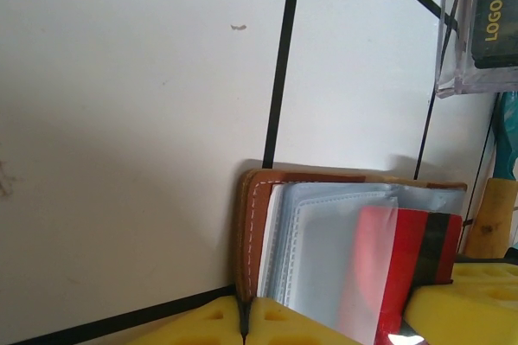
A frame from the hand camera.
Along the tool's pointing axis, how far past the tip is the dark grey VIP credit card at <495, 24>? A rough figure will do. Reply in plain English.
Depth-wise, along the approach, the dark grey VIP credit card at <495, 24> lies in front of the fingers by 9 cm.

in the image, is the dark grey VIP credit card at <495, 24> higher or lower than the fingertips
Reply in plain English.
The dark grey VIP credit card at <495, 24> is higher in the image.

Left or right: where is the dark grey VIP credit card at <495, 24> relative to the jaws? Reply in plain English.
In the photo, the dark grey VIP credit card at <495, 24> is found to the right of the gripper.

